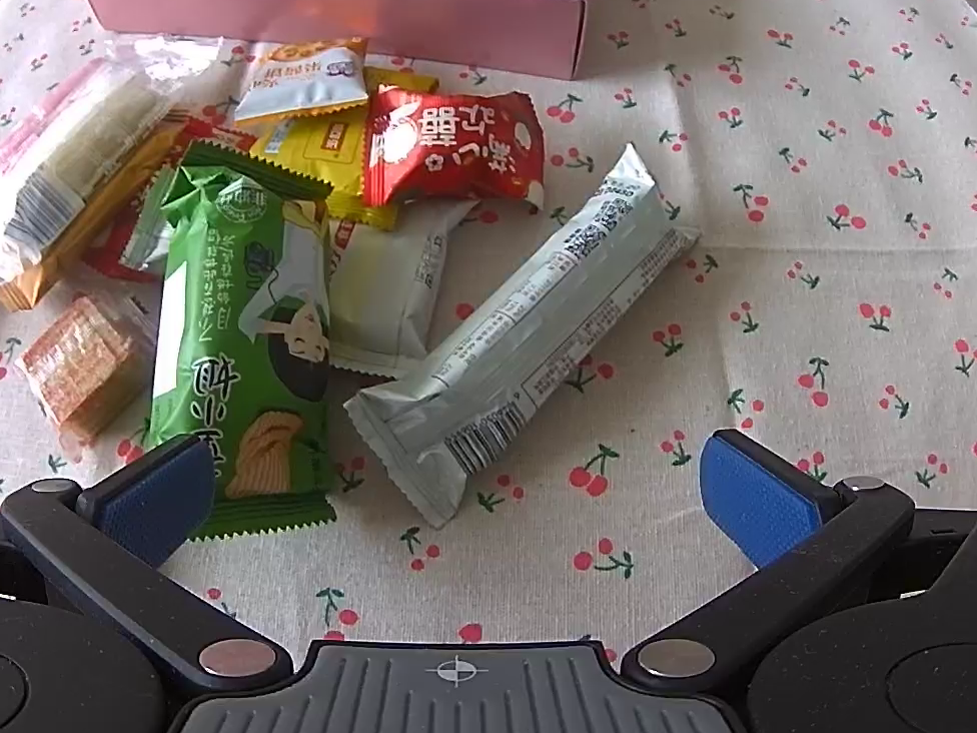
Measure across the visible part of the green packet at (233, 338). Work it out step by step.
Actual span ≈ 5.0 cm
Opposite edges: (157, 340), (326, 337)
Span in the image = √((326 − 157)² + (340 − 337)²) = 169 px
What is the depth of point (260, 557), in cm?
21.2
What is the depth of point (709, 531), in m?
0.211
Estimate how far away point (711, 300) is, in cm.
25.7
